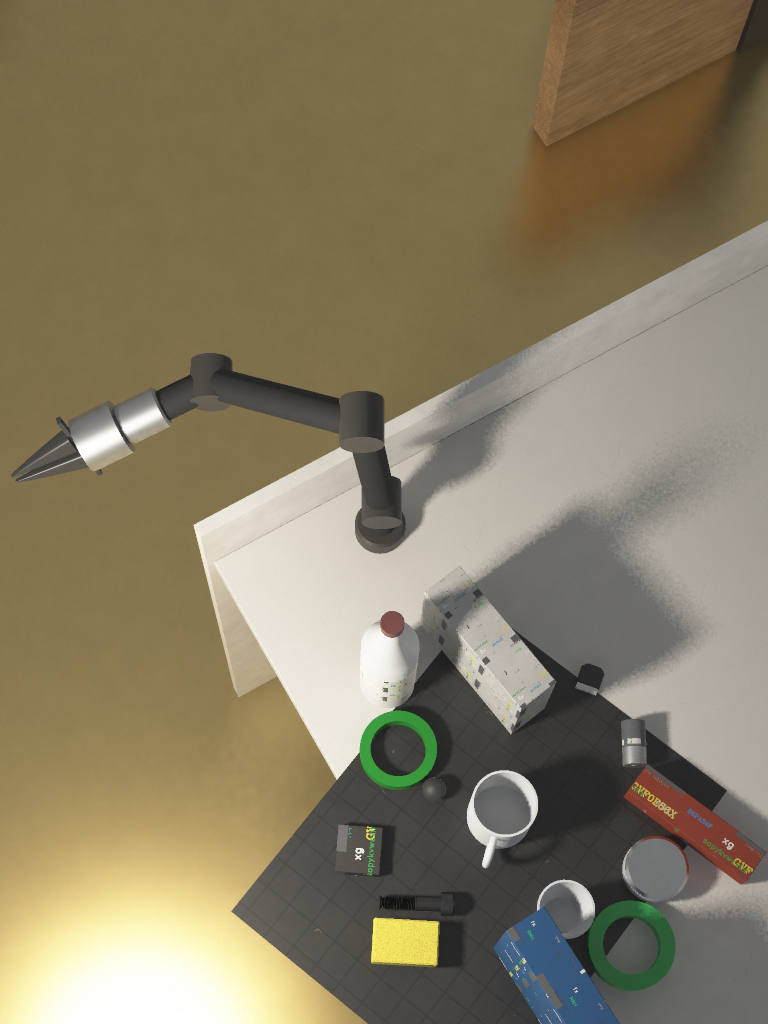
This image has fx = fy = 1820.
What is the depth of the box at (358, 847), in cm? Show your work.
Actual size ≈ 6.3 cm
Endpoints: (356, 874), (360, 826)
Size in the image = √((360 - 356)² + (874 - 826)²) = 48 px
Depth = focal length · actual size / size in the image = 1820 · 6.3 / 48 = 238.9 cm
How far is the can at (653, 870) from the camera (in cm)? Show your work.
Actual size ≈ 8.7 cm
Endpoints: (632, 892), (678, 846)
Size in the image = √((678 - 632)² + (892 - 846)²) = 65 px
Depth = focal length · actual size / size in the image = 1820 · 8.7 / 65 = 243.6 cm
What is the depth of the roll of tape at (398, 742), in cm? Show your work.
Actual size ≈ 10.6 cm
Endpoints: (398, 711), (398, 789)
Size in the image = 789 - 711 = 78 px
Depth = focal length · actual size / size in the image = 1820 · 10.6 / 78 = 247.3 cm
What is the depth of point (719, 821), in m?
2.43
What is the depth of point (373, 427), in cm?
217.7
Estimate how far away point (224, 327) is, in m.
3.58
